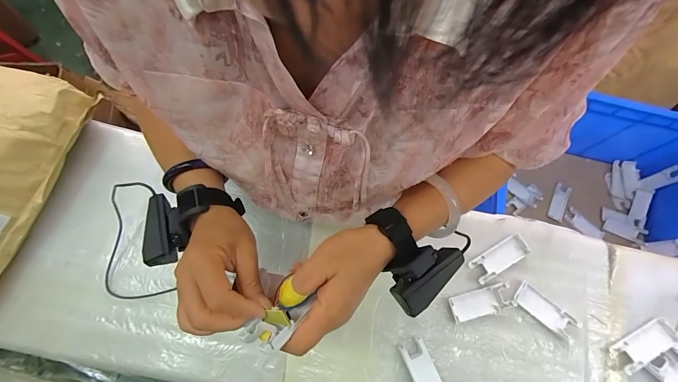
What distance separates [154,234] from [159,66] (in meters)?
0.174

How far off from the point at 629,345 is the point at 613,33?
0.548 metres

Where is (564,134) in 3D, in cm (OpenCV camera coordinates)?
(22.2, -5.5, 31.7)

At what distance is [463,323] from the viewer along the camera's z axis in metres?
0.512

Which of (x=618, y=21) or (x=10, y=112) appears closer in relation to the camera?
(x=618, y=21)

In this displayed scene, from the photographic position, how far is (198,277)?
259 millimetres

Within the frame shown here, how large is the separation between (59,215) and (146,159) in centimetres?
15.9

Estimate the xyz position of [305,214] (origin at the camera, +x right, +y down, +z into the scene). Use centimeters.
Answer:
(-3.8, 2.6, 36.8)

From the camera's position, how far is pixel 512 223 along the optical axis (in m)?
0.557

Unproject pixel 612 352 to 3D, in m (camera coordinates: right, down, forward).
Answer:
(0.427, 0.252, 0.503)

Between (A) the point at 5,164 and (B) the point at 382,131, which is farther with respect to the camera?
(A) the point at 5,164

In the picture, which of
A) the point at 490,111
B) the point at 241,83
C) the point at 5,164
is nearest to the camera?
the point at 490,111

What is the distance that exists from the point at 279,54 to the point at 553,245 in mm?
567

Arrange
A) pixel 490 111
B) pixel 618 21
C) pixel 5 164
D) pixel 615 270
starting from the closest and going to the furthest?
pixel 618 21 < pixel 490 111 < pixel 5 164 < pixel 615 270

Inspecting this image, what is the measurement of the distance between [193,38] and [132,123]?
1051 millimetres

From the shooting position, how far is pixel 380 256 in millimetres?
285

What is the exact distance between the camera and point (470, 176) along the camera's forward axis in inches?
12.92

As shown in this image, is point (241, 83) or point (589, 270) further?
point (589, 270)

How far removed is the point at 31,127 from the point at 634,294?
3.270 ft

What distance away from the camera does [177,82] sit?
0.242 m

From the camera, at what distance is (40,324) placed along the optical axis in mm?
467

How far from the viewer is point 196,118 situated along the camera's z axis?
26.5 cm

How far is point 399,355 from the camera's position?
0.490 meters
